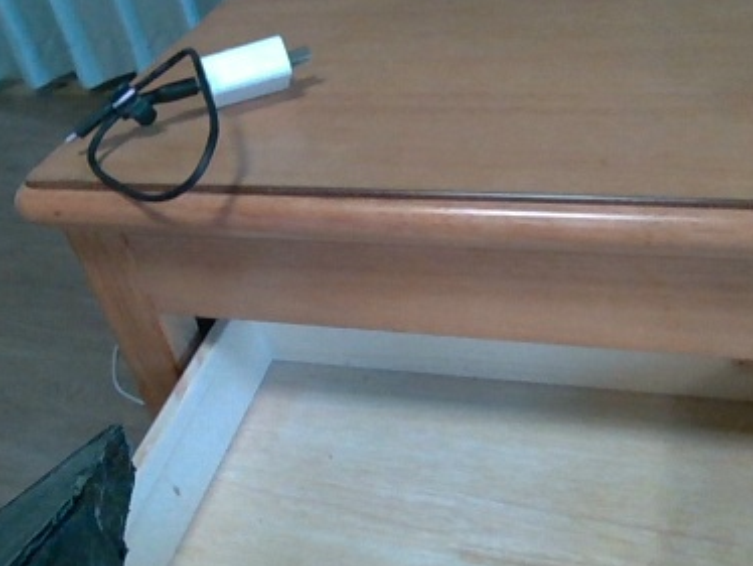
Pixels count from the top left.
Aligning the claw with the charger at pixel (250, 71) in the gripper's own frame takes 79 mm to the left and 59 mm down.
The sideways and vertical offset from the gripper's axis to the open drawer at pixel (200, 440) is 116 mm to the left and 263 mm down.
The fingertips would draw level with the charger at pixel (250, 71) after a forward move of 359 mm.
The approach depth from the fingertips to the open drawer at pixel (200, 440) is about 289 mm.
